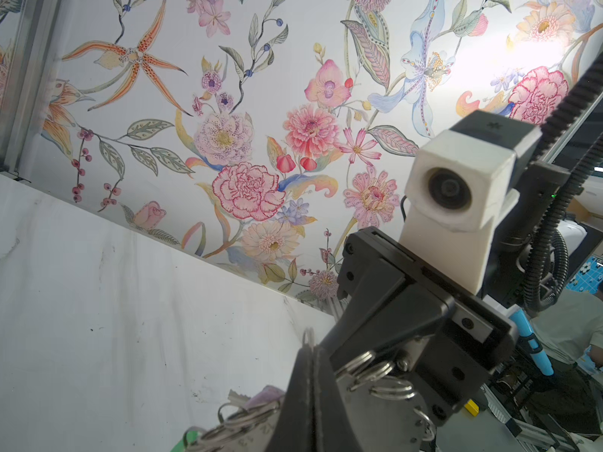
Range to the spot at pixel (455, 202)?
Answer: 10.5 cm
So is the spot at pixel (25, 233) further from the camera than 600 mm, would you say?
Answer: no
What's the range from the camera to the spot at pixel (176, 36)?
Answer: 47.3 cm
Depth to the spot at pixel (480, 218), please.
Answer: 9.7 cm
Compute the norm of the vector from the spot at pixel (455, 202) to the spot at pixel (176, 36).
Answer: 57.1 cm
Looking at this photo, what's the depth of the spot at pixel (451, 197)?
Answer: 10.6 cm
